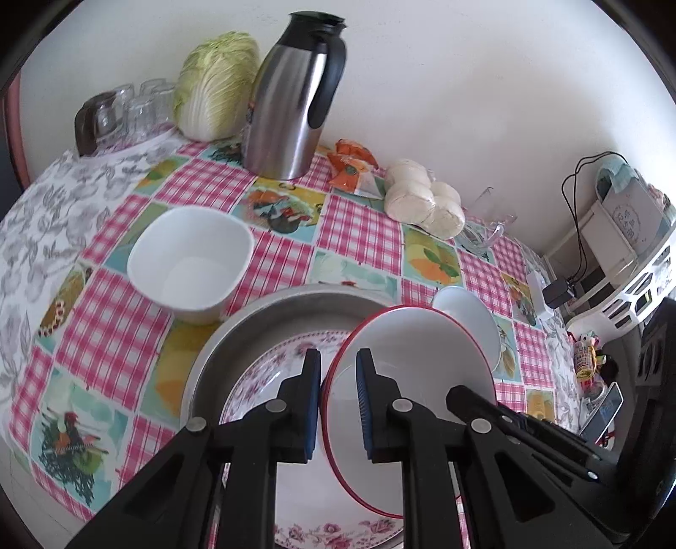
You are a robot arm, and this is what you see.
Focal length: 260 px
| estimated depth of the spot at (408, 286) (millimetres) | 346 |
| foreground pick, the spot at (374, 383) vs the spot at (174, 354) | spot at (374, 383) |
| camera depth of the spot at (248, 238) (millimetres) | 223 |
| the spot at (315, 372) distance from viewpoint (millimetres) | 102 |
| the spot at (246, 118) distance to camera (millimetres) | 315 |
| the spot at (406, 119) camera range (millimetres) | 446 |
| d(the spot at (406, 119), the spot at (374, 383)) (millimetres) | 546 |
